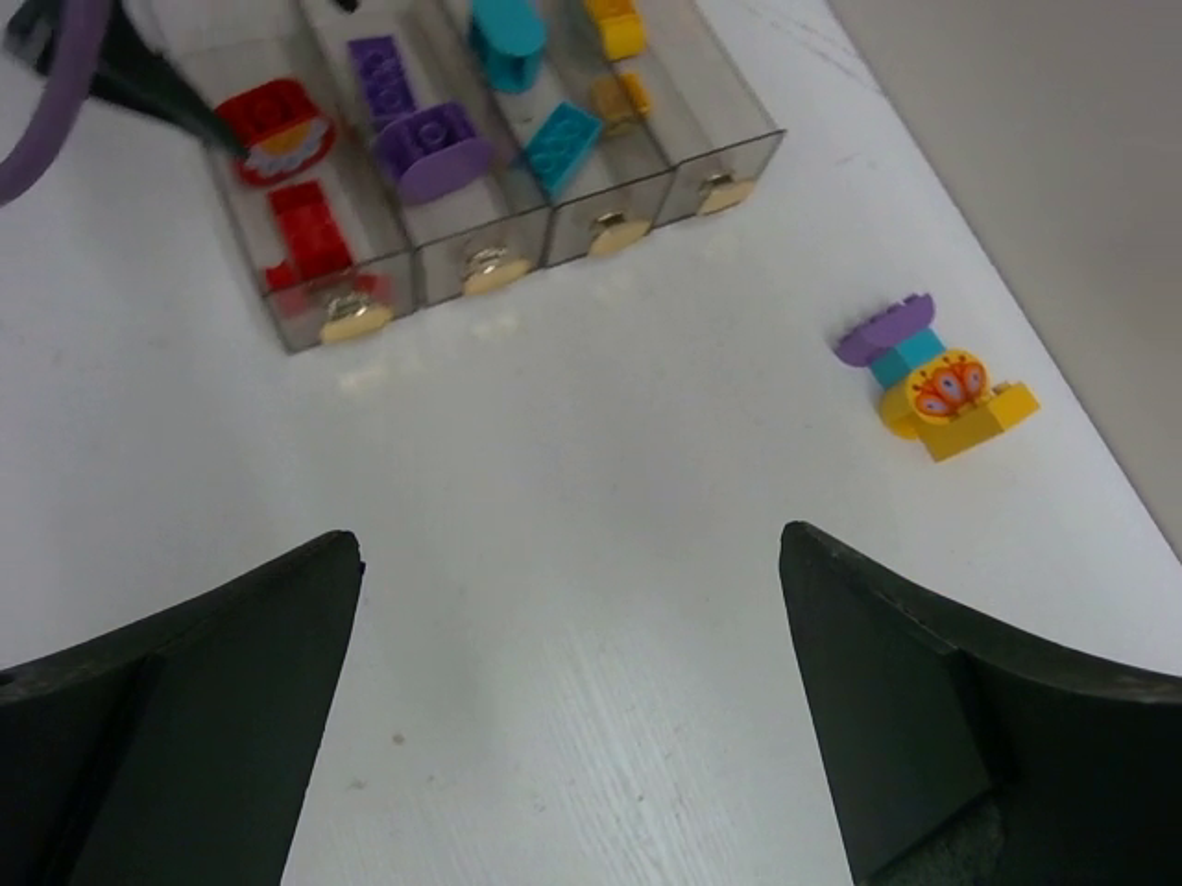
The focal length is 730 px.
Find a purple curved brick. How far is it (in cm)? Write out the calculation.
Location: (909, 314)
Endpoints: (841, 359), (931, 300)
Size in pixels = sqrt((931 - 841)^2 + (359 - 300)^2) = 108 px
Real size ≈ 6.7 cm
Distance from the camera = focal length * real size / size in pixels = 730 * 6.7 / 108 = 45.3 cm
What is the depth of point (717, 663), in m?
0.401
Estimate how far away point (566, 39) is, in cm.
51.3
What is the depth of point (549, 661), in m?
0.386
